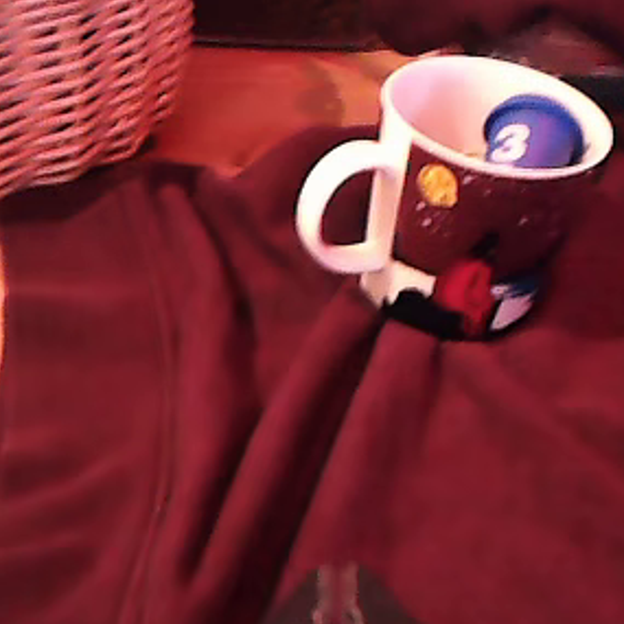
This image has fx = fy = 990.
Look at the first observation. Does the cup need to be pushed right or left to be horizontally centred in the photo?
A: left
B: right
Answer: A
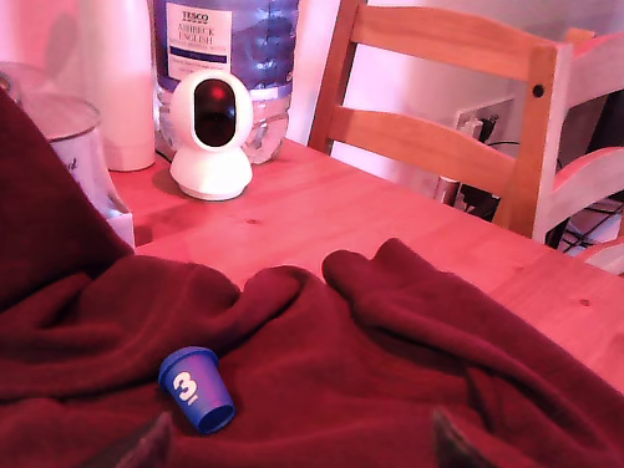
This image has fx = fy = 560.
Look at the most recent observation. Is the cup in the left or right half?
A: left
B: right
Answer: A
